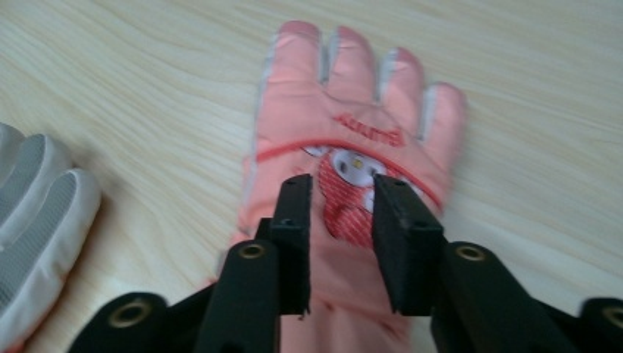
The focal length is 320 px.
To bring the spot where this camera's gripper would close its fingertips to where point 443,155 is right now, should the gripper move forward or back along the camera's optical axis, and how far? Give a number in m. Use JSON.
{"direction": "forward", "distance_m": 0.053}

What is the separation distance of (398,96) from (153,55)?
0.601ft

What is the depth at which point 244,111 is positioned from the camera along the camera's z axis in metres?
0.208

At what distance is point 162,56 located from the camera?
23.7 centimetres

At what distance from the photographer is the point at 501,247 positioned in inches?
6.12

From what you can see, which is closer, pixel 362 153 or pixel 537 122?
pixel 362 153

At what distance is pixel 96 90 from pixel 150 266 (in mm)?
144

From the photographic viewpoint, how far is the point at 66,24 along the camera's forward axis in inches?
10.43

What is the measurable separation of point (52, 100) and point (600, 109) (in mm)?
356

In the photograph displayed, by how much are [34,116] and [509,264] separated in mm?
312

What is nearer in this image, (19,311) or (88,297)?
(19,311)

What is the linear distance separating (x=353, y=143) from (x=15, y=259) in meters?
0.174

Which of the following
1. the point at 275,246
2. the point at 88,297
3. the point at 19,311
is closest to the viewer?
the point at 275,246

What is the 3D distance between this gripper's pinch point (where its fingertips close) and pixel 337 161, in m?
0.045

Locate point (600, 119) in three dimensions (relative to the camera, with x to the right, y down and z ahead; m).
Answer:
(0.162, -0.032, 0.177)

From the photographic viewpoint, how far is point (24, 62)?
250mm

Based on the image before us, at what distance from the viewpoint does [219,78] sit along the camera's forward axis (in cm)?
22.2

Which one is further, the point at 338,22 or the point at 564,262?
the point at 338,22

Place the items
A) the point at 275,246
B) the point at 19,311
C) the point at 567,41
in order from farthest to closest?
the point at 567,41, the point at 19,311, the point at 275,246

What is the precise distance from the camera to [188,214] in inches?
7.16

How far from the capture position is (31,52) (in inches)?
10.02

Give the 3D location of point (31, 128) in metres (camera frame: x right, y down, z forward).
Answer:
(-0.194, -0.033, 0.220)

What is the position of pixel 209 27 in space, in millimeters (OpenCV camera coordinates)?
(-78, -115, 245)

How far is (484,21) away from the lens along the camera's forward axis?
217 millimetres

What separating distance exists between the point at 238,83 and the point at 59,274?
0.487 ft

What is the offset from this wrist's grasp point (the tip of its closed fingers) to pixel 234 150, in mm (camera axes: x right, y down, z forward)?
(-56, -22, 84)

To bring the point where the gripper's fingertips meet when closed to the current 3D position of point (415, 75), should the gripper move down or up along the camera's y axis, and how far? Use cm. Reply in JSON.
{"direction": "up", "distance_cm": 6.7}
